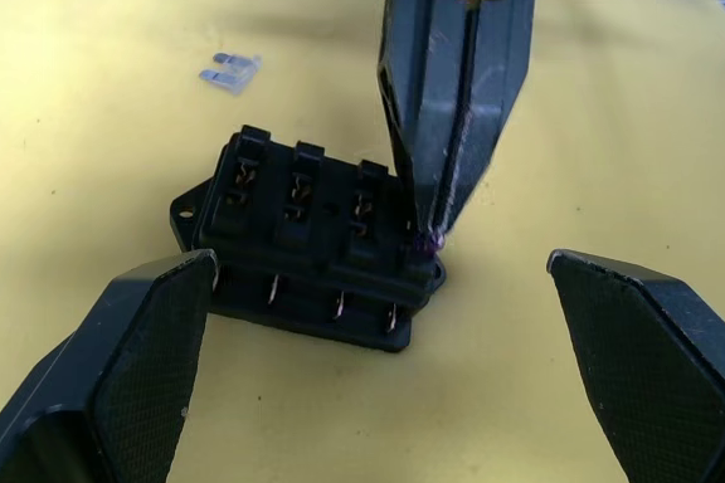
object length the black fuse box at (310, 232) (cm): 8
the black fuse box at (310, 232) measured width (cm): 5
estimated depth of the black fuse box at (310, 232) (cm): 12
